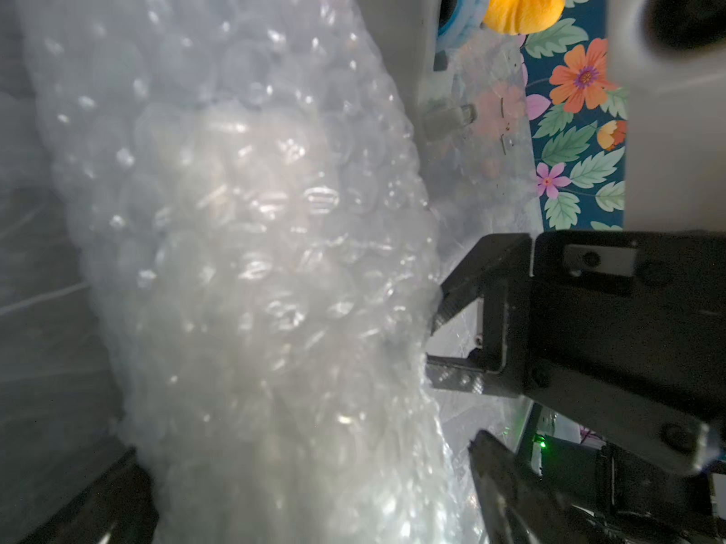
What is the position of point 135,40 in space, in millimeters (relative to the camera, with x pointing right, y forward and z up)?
(-46, 56, 44)

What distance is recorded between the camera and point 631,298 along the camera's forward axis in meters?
0.11

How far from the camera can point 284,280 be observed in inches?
2.44

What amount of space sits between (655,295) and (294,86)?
0.398 ft

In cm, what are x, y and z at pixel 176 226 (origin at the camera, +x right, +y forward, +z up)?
(-3.8, 5.8, 0.9)

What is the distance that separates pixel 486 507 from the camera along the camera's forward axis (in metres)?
0.09

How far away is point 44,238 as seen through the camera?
0.07m

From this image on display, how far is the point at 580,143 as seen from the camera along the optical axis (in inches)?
20.43

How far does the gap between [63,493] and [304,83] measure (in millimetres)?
120

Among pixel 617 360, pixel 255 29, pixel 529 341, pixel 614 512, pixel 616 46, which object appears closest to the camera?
pixel 255 29

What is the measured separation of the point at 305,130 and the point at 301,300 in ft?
0.11

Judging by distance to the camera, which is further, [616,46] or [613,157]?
[613,157]

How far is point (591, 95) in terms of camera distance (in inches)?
19.36

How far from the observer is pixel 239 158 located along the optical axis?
0.06 metres

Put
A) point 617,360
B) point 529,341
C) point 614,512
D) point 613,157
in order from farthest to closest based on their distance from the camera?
point 613,157, point 614,512, point 529,341, point 617,360

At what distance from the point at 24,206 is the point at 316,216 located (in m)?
0.08

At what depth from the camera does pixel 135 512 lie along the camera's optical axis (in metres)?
0.07

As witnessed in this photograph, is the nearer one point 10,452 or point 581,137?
point 10,452

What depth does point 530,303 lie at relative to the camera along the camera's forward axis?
13.8 cm

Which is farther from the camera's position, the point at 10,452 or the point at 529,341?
the point at 529,341

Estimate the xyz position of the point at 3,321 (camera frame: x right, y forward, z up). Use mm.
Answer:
(-90, 66, -12)

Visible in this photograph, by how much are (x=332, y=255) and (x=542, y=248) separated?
0.11 meters
